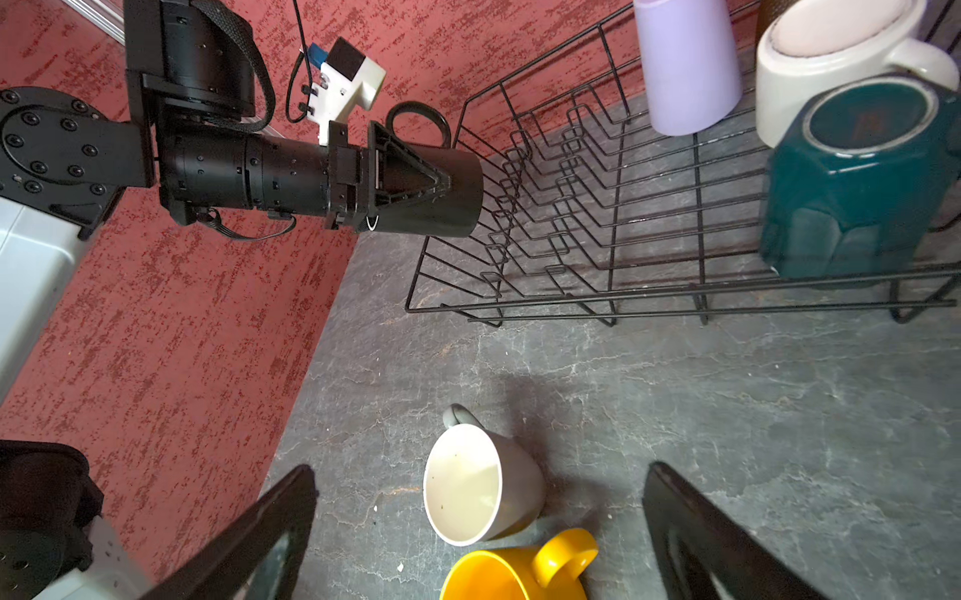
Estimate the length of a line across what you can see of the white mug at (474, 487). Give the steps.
Actual size: about 9.8 cm
Opposite edges: (429, 457), (528, 524)
Apparent size = sqrt((528 - 429)^2 + (524 - 457)^2) = 120 px
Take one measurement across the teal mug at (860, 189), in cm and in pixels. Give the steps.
Actual size: about 11.0 cm
Opposite edges: (860, 81), (860, 273)
Apparent size = 273 - 81 = 192 px
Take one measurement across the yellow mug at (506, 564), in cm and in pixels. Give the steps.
Actual size: about 10.5 cm
Opposite edges: (455, 564), (589, 564)
Apparent size = 589 - 455 = 134 px
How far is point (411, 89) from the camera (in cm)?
57.0
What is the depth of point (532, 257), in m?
0.427
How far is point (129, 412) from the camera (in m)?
0.555
